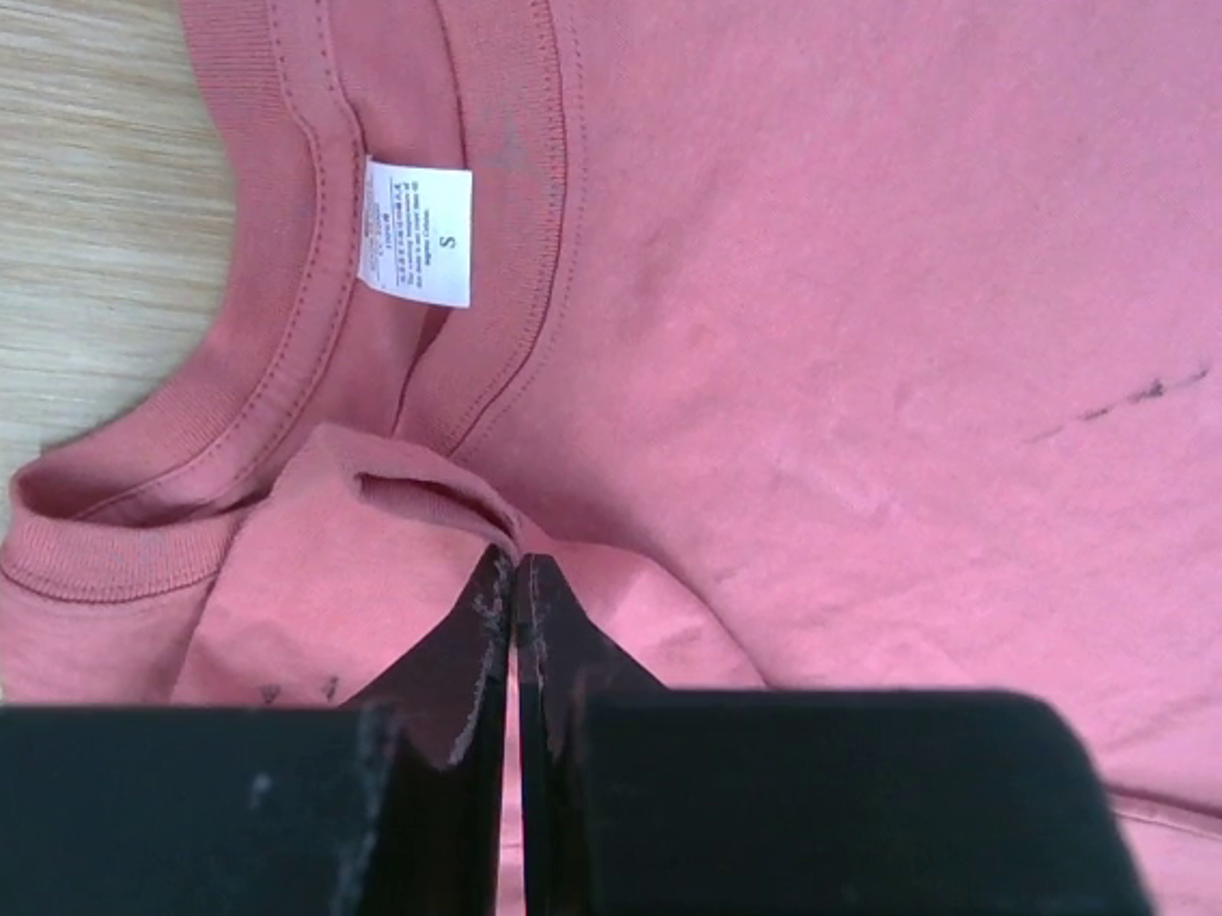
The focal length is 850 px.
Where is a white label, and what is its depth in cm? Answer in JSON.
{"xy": [414, 244], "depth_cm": 16.4}
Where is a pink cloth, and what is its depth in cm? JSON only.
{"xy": [835, 354], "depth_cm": 20.6}
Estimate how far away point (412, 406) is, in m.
0.19
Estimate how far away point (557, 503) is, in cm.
20.7
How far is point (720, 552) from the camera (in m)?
0.22
